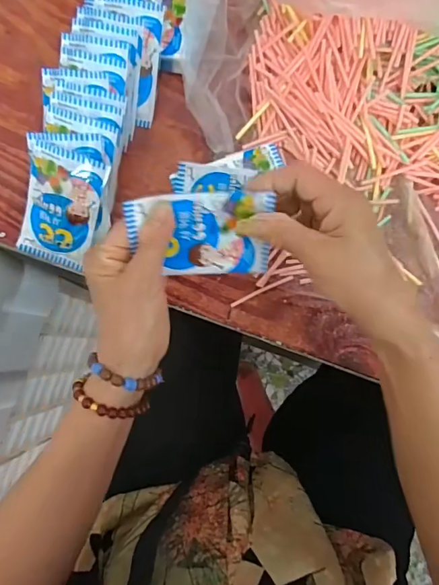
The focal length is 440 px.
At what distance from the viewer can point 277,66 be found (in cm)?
41.2

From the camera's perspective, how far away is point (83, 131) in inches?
14.92

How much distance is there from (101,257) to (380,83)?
0.31m

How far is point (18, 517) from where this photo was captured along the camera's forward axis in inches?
12.40

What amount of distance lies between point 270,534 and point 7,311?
14.15 inches

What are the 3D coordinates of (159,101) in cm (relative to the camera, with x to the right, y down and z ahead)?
(-5.8, -18.5, 42.7)

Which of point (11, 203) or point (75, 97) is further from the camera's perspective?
point (11, 203)

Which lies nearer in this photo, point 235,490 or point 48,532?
point 48,532

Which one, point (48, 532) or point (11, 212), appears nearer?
point (48, 532)

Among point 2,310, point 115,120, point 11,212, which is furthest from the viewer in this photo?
point 2,310

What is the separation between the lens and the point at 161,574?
14.77 inches

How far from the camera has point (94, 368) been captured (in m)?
0.31

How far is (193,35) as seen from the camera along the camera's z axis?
1.299ft

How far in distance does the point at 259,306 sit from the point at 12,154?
10.98 inches

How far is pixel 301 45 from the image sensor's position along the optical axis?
0.41 metres

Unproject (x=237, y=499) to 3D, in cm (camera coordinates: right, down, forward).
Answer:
(1.7, 19.7, 41.7)

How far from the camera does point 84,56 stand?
0.39 meters

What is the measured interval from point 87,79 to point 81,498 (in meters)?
0.35

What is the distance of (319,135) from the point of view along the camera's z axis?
0.41 m

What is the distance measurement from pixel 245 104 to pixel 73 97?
0.16 metres

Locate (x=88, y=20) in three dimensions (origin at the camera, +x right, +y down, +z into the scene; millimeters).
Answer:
(-118, -245, 396)

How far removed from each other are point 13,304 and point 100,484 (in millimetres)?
251

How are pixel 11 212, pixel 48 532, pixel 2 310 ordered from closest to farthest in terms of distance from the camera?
pixel 48 532 → pixel 11 212 → pixel 2 310
